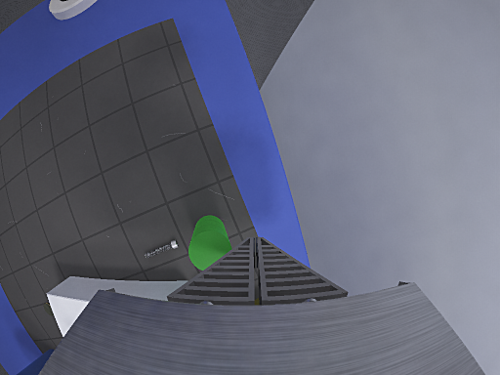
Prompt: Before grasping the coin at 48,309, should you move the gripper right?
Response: no

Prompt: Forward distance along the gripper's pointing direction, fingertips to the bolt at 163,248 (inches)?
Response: 1.5 in

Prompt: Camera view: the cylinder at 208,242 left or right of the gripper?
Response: left

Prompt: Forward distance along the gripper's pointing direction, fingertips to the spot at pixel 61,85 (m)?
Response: 0.065 m

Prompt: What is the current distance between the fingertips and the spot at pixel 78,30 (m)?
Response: 0.319 m

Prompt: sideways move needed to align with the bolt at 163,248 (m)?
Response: 0.083 m left

